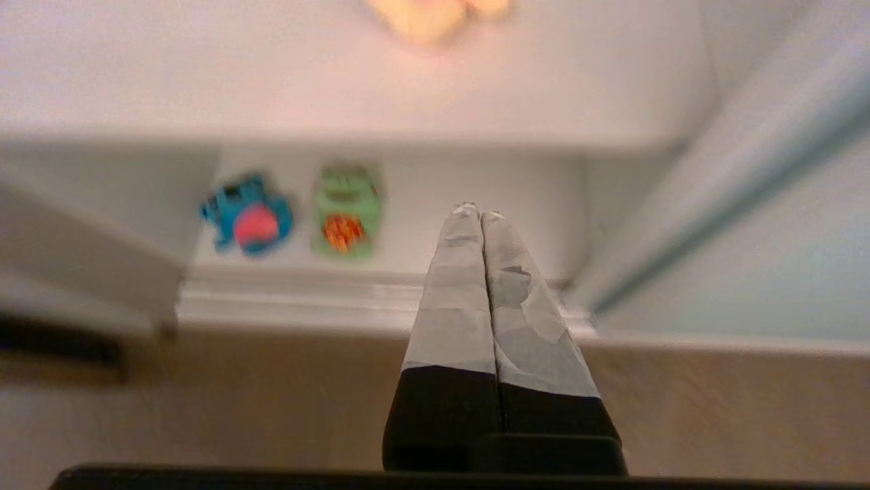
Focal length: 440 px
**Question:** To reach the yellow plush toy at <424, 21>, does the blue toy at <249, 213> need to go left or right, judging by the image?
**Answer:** right

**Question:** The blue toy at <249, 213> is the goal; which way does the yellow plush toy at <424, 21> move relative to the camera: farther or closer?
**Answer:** farther

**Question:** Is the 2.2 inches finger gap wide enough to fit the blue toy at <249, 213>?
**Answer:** no

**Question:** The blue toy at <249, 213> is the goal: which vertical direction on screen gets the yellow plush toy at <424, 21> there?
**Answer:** down

